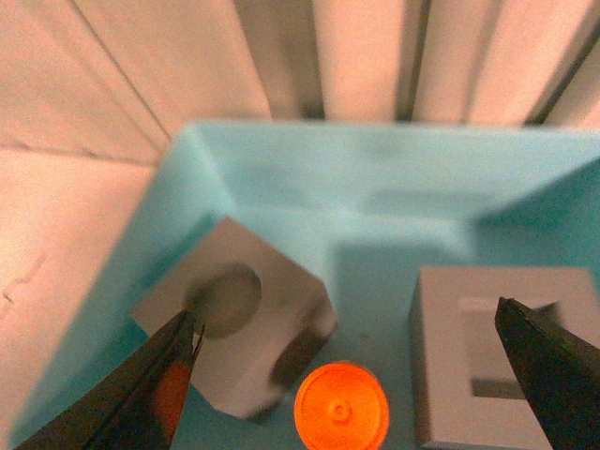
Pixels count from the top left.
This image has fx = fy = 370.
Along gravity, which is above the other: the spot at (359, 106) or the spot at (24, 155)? the spot at (359, 106)
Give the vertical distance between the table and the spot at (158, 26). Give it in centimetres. roughly 16.6 centimeters
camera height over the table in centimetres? roughly 29.0 centimeters
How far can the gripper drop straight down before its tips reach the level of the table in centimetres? roughly 19.3 centimeters
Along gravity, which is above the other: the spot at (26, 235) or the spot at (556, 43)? the spot at (556, 43)
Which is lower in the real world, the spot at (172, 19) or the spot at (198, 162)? the spot at (198, 162)
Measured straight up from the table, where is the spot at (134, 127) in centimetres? roughly 6.4 centimeters
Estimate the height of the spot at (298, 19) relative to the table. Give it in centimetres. roughly 15.8 centimeters
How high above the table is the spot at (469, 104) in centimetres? roughly 11.2 centimeters
